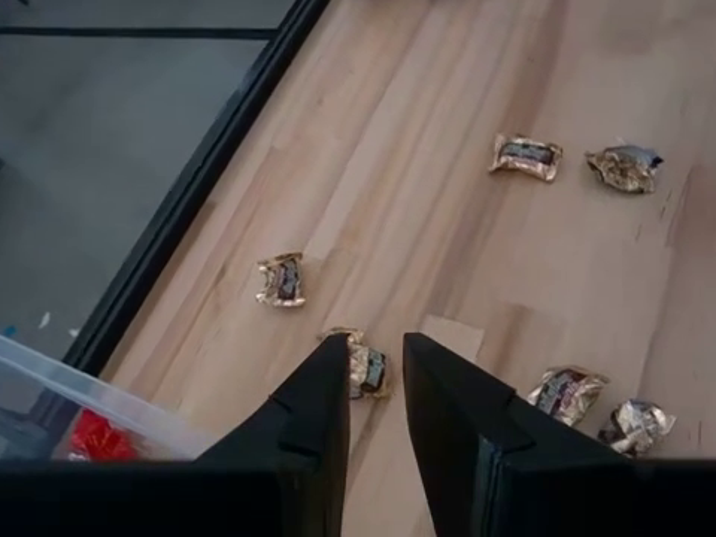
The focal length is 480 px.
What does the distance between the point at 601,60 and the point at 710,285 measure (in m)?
0.212

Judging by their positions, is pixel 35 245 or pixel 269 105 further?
pixel 35 245

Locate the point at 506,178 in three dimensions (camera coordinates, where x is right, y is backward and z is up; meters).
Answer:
(0.115, -0.385, 0.070)

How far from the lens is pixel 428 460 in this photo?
0.087 metres

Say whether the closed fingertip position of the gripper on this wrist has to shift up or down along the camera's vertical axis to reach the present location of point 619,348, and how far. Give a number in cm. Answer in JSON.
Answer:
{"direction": "down", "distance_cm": 2.9}

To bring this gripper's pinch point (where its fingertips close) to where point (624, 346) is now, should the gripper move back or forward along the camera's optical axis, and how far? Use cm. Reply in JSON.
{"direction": "forward", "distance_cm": 19.4}

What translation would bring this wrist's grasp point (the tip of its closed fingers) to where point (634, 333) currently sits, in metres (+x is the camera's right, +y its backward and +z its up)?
(0.167, -0.196, -0.020)

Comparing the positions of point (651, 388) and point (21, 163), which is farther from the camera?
point (21, 163)

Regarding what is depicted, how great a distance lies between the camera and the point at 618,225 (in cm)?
34.2

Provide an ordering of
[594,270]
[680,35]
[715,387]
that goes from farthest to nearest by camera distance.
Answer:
[680,35] → [594,270] → [715,387]

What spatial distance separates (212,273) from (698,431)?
36.2 cm

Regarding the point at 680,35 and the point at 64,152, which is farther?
the point at 64,152

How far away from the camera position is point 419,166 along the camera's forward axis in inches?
16.38

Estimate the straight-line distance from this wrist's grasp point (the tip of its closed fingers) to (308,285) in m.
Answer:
0.285

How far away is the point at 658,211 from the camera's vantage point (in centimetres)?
33.8

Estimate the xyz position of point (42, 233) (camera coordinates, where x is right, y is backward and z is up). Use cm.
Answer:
(-133.8, -194.8, 14.9)

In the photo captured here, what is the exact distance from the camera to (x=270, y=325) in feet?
1.257

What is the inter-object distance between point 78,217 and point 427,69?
191.4 cm

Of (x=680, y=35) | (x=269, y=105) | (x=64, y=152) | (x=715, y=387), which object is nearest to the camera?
(x=715, y=387)

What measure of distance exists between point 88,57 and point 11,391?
281.5 centimetres

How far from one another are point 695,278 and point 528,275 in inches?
3.80

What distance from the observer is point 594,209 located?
0.352 metres

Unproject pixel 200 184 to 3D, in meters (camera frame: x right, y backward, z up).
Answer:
(-0.156, -0.467, 0.083)

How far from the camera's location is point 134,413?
0.672ft

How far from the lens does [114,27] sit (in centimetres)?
262.1

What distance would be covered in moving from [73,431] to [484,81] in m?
0.455

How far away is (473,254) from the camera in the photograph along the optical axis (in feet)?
1.189
